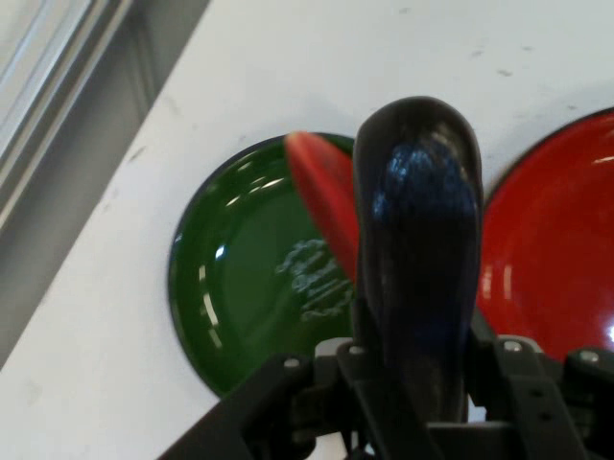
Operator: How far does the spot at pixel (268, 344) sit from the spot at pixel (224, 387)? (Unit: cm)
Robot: Roughly 4.6 cm
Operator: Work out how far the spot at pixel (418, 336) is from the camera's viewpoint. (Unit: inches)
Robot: Roughly 6.1 in
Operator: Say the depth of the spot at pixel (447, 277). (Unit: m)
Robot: Roughly 0.148 m
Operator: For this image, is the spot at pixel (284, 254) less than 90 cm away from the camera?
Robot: Yes
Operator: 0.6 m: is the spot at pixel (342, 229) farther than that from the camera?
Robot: No
